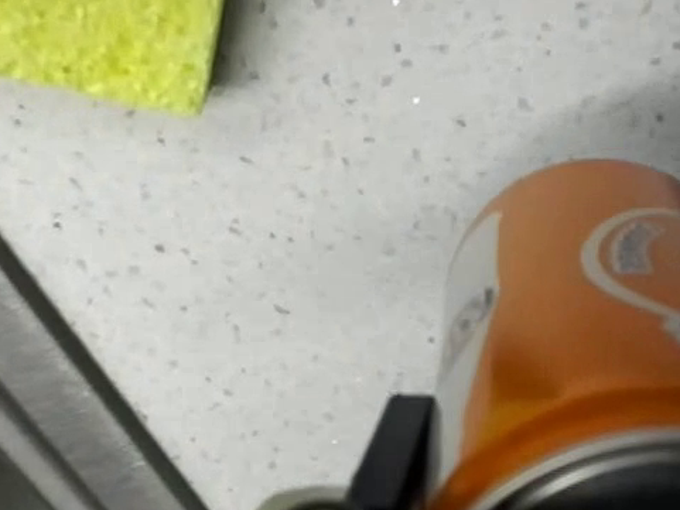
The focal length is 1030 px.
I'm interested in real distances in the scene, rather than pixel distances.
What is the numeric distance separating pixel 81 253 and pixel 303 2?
0.312ft

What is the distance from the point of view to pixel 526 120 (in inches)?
10.14

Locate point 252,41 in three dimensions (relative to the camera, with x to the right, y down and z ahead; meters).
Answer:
(-0.020, -0.050, 0.251)

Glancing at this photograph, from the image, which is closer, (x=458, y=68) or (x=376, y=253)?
(x=458, y=68)

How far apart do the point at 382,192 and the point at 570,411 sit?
15.5 cm

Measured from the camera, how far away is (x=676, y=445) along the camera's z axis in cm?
11.5

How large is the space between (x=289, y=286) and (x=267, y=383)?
0.121 ft

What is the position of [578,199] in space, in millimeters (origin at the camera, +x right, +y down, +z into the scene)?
(41, -9, 177)

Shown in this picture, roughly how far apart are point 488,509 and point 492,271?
0.055m

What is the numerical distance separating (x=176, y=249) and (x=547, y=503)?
182mm

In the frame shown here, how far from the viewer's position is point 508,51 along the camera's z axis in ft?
0.814

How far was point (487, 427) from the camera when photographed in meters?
0.129

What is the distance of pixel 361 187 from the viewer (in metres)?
0.271

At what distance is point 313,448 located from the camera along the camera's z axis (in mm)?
323

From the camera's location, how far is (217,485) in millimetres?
335

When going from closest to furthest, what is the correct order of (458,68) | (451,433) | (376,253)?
(451,433), (458,68), (376,253)

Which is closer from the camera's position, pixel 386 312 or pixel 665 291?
pixel 665 291

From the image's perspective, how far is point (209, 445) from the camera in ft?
1.067

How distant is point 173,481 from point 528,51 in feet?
0.588

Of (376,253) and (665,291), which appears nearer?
(665,291)

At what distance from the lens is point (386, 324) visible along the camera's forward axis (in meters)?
0.295

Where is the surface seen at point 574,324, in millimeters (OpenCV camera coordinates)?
(32, 9, 138)

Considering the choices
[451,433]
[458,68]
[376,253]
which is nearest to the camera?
[451,433]
